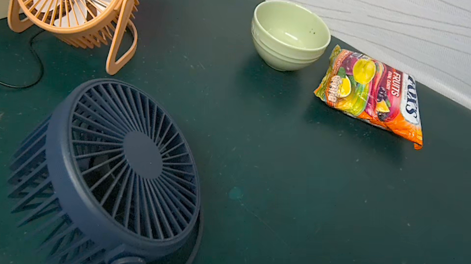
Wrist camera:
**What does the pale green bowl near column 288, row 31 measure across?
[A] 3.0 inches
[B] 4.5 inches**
B

